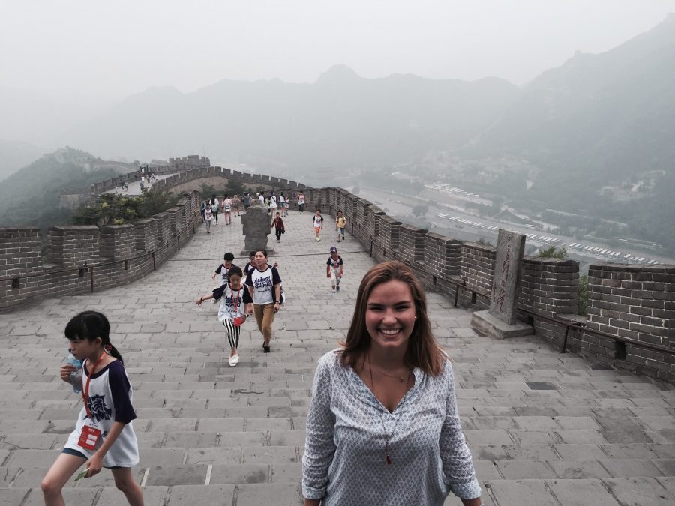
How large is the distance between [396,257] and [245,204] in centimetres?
1371

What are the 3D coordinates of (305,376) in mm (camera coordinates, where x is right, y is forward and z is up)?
(-303, 5090, -1177)

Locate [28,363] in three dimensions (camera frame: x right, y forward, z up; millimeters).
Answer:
(-3167, 5492, -1132)

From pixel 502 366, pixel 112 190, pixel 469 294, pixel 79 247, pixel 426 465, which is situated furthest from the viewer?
pixel 112 190

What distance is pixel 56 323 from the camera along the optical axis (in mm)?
7418

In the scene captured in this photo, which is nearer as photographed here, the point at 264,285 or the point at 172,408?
the point at 172,408

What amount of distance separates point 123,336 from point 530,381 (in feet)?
15.9

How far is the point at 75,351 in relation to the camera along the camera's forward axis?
2.53 meters

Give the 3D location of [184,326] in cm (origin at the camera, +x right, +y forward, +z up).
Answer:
(-210, 734, -101)

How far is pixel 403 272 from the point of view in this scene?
1.81 metres

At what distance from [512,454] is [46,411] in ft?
11.3

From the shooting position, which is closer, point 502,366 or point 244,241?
point 502,366

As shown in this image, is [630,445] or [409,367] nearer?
[409,367]

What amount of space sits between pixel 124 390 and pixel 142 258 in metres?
10.1

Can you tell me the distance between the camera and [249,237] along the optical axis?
15.6m

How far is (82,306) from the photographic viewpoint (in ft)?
28.1

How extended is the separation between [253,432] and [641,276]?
3.81m

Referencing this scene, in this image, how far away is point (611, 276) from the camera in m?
5.32

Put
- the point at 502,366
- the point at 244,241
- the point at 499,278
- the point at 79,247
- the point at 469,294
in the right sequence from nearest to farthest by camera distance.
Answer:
1. the point at 502,366
2. the point at 499,278
3. the point at 469,294
4. the point at 79,247
5. the point at 244,241

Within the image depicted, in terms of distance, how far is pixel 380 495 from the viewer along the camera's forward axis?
1743 millimetres

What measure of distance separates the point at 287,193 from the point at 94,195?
73.2 feet

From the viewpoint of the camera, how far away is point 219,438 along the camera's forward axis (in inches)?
141

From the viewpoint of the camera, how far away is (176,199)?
34875mm
